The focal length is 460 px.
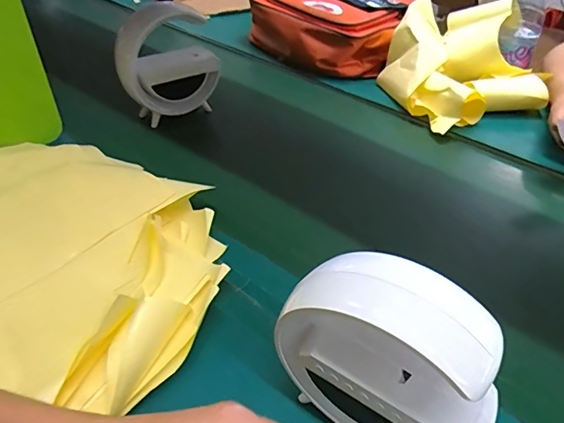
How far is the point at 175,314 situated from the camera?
0.406 metres

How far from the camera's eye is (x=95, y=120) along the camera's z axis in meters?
0.675

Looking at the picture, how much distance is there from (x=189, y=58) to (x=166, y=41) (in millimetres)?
206

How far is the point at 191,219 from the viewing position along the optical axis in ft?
1.670

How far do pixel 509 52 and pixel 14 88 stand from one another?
773mm

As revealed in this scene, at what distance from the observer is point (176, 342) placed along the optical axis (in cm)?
39.9

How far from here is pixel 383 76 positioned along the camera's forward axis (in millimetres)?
824

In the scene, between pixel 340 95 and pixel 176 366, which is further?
pixel 340 95

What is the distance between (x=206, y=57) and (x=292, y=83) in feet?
1.080

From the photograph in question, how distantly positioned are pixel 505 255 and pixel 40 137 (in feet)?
2.043

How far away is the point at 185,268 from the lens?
45.4 cm

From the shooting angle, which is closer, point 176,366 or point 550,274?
point 176,366

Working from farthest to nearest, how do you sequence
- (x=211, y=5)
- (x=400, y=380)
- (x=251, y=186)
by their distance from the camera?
1. (x=211, y=5)
2. (x=251, y=186)
3. (x=400, y=380)

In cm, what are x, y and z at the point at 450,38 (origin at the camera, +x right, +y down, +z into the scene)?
(31.7, -32.4, 86.0)

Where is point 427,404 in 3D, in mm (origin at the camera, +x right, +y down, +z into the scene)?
(92, 122, 286)

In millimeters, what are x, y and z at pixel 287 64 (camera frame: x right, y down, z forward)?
(11, -280, 880)

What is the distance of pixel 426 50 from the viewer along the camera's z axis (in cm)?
77.4

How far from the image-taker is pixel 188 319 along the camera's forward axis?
1.366 feet

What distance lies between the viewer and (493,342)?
0.842 feet

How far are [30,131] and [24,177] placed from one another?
0.271ft

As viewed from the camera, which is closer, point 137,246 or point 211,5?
point 137,246

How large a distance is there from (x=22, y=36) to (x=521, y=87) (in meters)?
0.704

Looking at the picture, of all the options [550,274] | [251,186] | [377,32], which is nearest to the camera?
[550,274]
